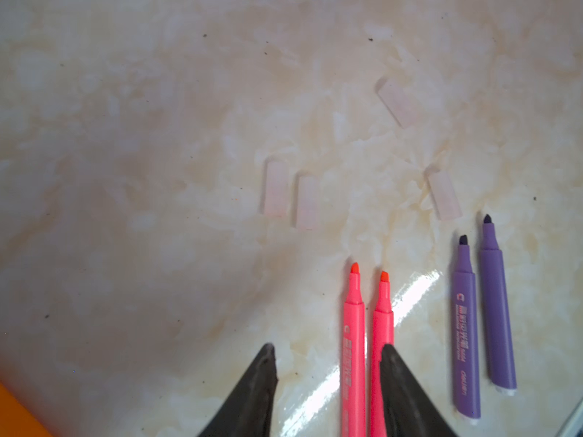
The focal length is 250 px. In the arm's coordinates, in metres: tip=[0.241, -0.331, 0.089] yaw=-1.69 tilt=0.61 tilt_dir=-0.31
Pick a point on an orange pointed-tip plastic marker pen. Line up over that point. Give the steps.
Orange pointed-tip plastic marker pen: at (353, 308)
Going straight down, the gripper lands at: (309, 310)
Gap right in the picture ≈ 0.030 m
Gap up in the picture ≈ 0.003 m
Picture right, in the arm's axes = (cos(yaw), sin(yaw)) = (cos(-1.69), sin(-1.69)) = (-0.119, -0.993)
Picture up, in the arm's axes = (-sin(yaw), cos(yaw)) = (0.993, -0.119)
Move = gap right × picture right + gap up × picture up = 0.030 × (-0.119, -0.993) + 0.003 × (0.993, -0.119) = (-0.001, -0.030) m
Target = tip + move = (0.241, -0.331) + (-0.001, -0.030) = (0.240, -0.361) m
Length of the move = √((-0.001)² + (-0.030)²) = 0.030 m
Lined up before the move (within 0.02 m)? 0.030 ≥ 0.02, so no
